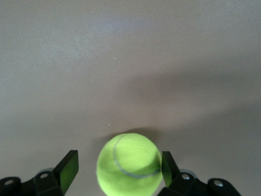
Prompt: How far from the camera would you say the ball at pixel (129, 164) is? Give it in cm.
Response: Estimated at 13.3 centimeters.

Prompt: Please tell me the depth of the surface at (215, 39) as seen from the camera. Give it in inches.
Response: It's about 6.0 inches away.

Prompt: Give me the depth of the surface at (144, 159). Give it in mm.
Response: The camera is 137 millimeters from the surface at (144, 159).

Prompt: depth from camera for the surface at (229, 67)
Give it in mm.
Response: I'd say 156 millimeters.

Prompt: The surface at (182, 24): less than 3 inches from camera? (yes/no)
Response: No

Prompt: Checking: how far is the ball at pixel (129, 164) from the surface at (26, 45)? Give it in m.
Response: It's about 0.162 meters.

